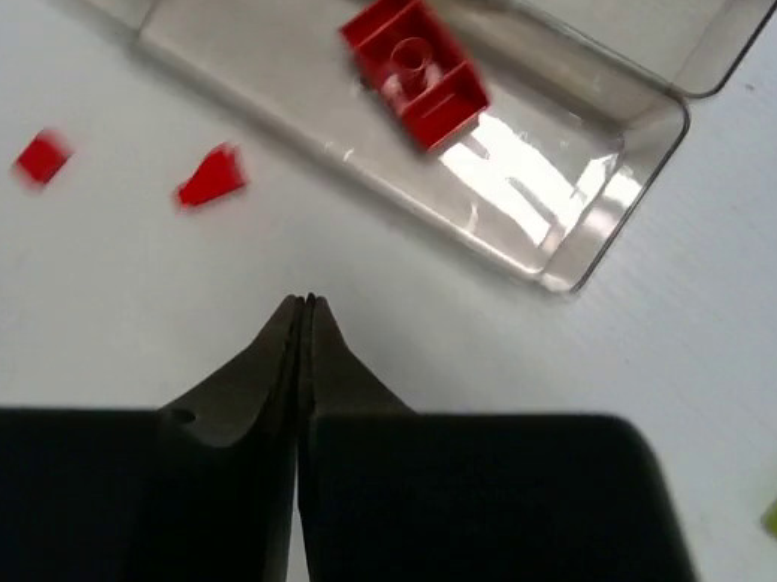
If the picture were mirrored vertically, on which side of the red brick at (x=417, y=66) would the red wedge show up, right or left?
Answer: left
If the red wedge were turned to face the red brick at (x=417, y=66), would it be facing to the left or right in the photo?
Answer: right
Right or left: which direction should I push the containers at (x=224, y=27) to widen its gap from the photo's centre line?
Answer: left
